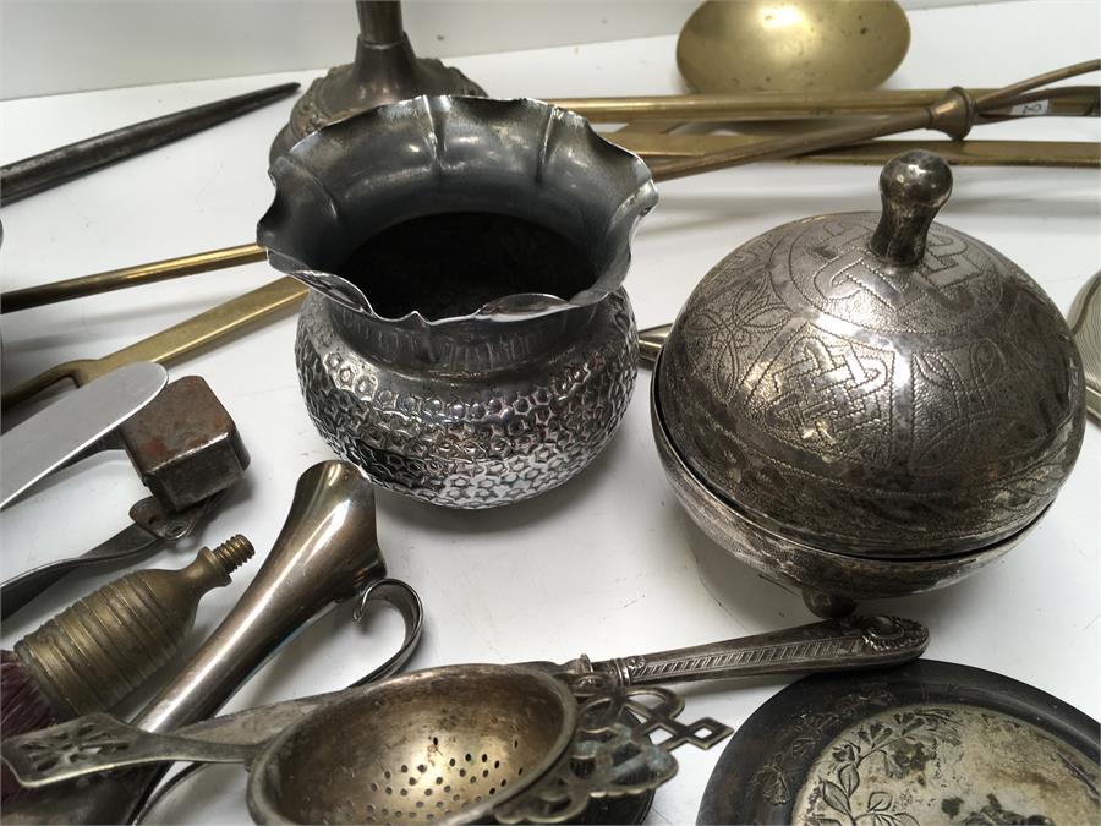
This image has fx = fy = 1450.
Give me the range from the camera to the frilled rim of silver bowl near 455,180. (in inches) 16 in
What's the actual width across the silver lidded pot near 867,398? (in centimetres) 10 cm
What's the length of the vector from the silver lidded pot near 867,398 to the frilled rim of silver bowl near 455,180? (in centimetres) 14 cm
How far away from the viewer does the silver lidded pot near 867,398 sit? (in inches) 14 in
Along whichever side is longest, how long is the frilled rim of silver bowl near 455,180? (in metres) 0.11 m
